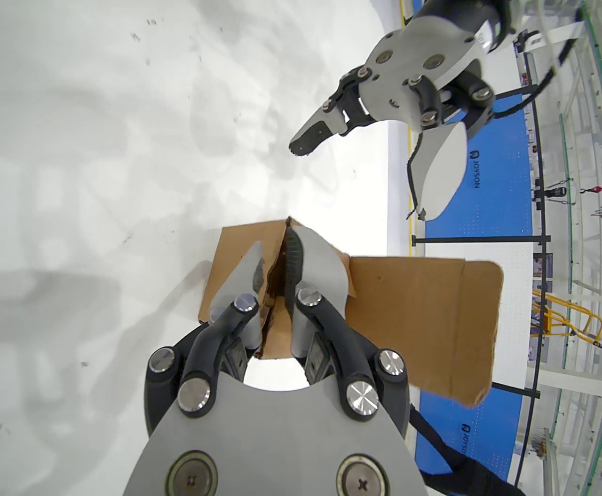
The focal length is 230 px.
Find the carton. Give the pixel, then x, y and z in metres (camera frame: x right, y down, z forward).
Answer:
(222, 268), at (-0.050, 0.019, 0.182)

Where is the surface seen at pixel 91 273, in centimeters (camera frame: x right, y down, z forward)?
(-12.2, 1.7, 14.2)

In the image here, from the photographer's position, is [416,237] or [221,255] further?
[416,237]

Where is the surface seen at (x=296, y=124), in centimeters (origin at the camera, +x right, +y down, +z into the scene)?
(1.4, -14.5, 26.5)

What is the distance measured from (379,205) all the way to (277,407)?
16.31 inches

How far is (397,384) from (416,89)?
0.15 metres

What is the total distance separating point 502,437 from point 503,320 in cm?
116.2

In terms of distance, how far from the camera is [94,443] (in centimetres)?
14.0

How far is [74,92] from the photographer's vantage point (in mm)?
132

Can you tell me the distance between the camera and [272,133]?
240mm

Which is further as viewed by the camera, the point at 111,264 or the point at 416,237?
the point at 416,237

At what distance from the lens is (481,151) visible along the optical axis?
207.5 centimetres

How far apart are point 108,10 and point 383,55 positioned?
0.20 metres

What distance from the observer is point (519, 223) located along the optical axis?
1903 millimetres

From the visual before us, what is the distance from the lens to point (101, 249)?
14.5 cm

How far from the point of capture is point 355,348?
6.6cm

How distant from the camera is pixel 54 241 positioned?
0.425 feet

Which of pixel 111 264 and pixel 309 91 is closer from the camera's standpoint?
pixel 111 264
